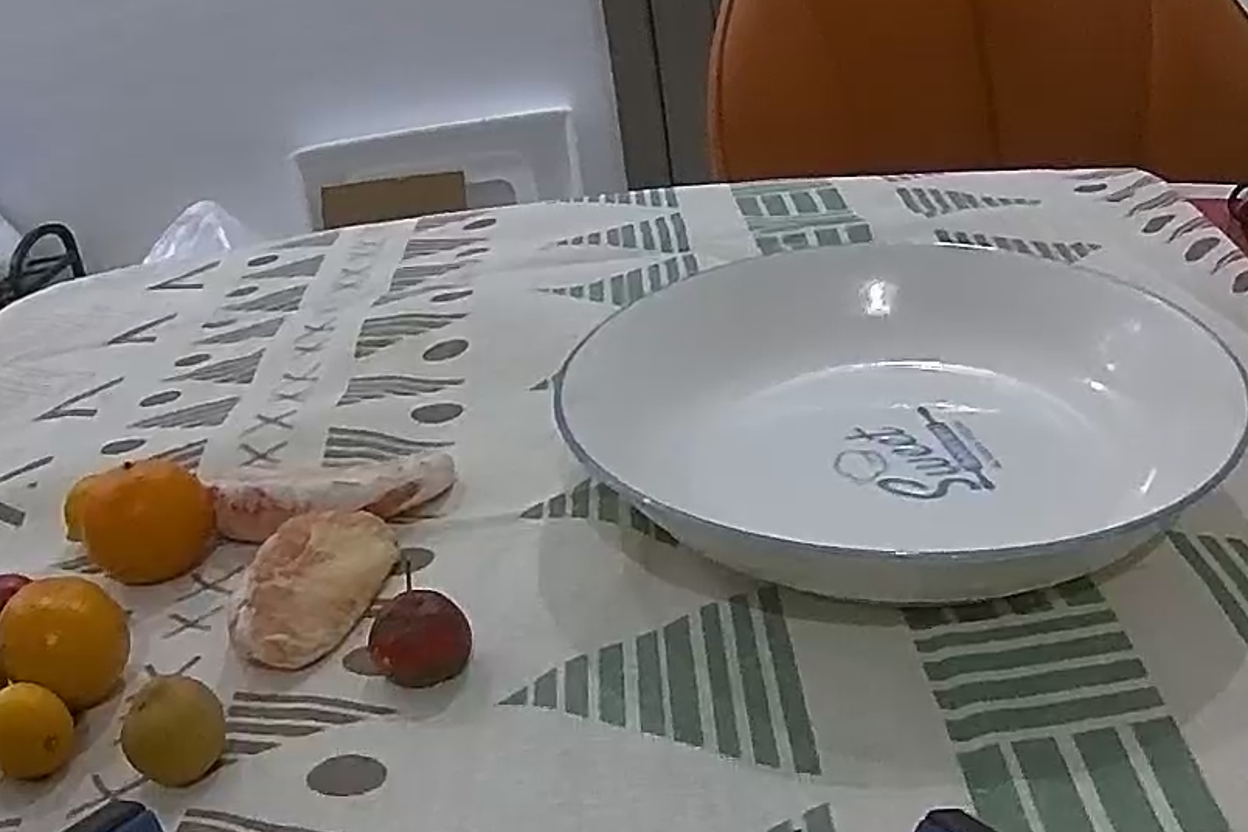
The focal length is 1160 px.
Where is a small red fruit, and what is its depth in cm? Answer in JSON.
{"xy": [422, 637], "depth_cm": 28.9}
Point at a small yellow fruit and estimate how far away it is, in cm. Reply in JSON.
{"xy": [27, 728], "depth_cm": 27.7}
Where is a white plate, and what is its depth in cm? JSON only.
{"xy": [905, 419], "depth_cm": 36.2}
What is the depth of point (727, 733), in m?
0.261
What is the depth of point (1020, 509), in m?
0.310
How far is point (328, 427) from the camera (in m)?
0.421
